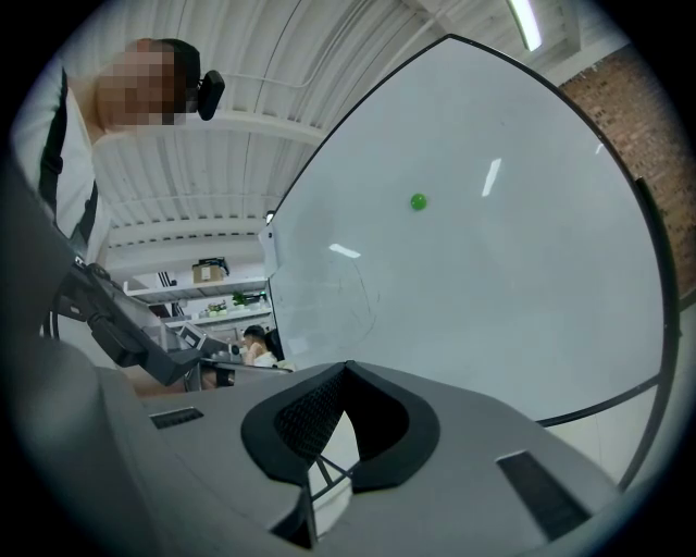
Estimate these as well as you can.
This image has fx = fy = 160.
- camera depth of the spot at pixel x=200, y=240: 231.5cm
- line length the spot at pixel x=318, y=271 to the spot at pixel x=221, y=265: 229.1cm
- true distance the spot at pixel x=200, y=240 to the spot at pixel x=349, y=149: 321.9cm
